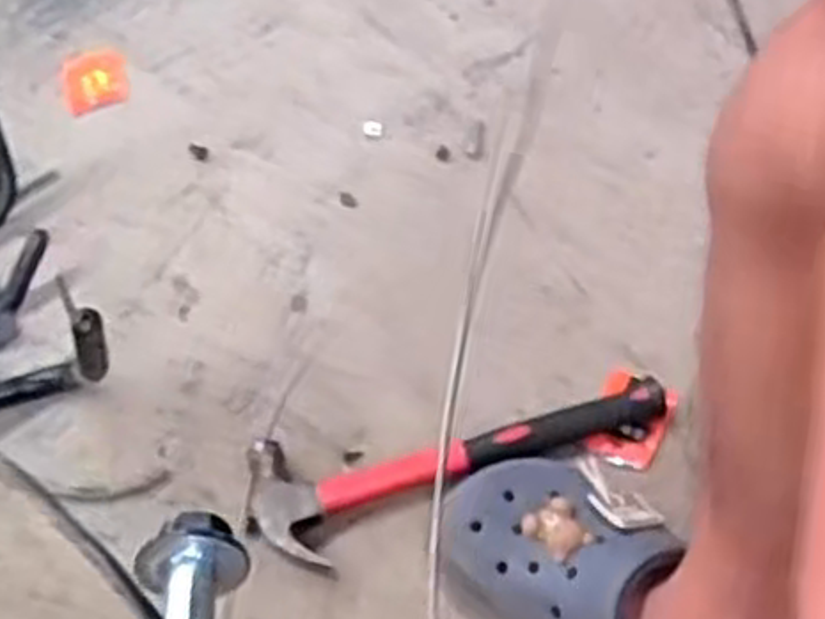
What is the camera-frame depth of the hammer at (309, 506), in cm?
80.2
